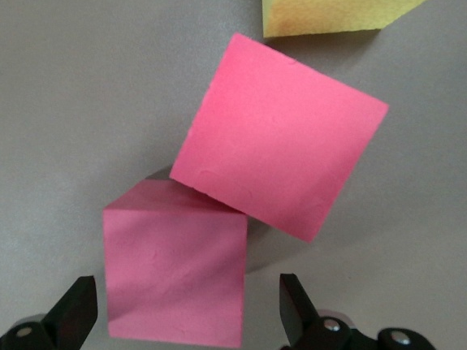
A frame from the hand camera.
the pink block @ 280,133 relative to gripper - 0.036 metres to the right, then 0.077 metres up, then 0.042 metres back
the yellow block @ 305,2 left/right from fingers - 0.047 metres to the right
